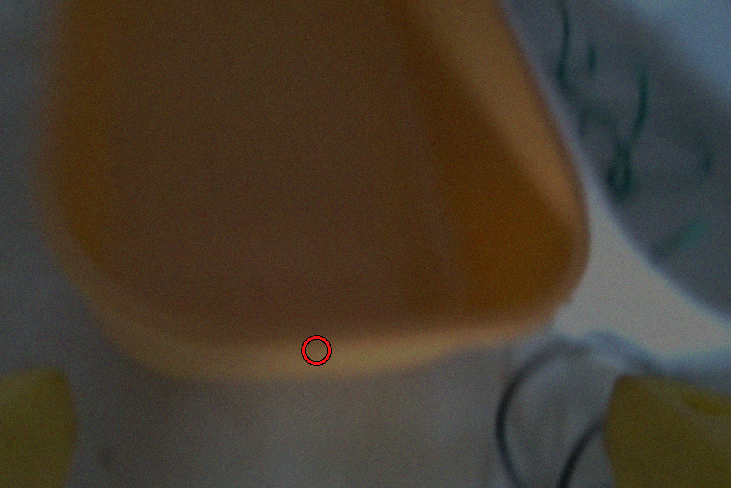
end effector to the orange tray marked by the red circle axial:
4.5 centimetres
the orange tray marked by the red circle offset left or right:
0.6 centimetres to the left
